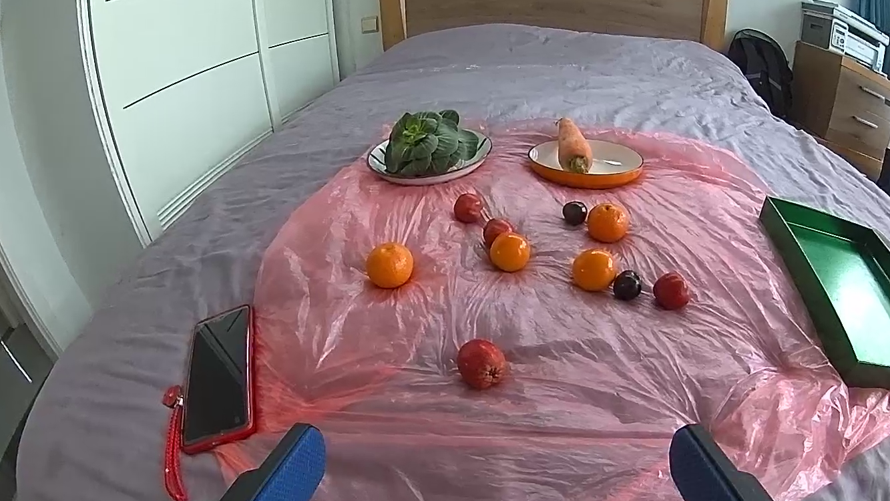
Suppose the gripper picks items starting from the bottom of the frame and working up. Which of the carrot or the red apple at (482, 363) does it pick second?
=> the carrot
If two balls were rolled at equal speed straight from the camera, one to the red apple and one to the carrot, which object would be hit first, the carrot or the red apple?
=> the red apple
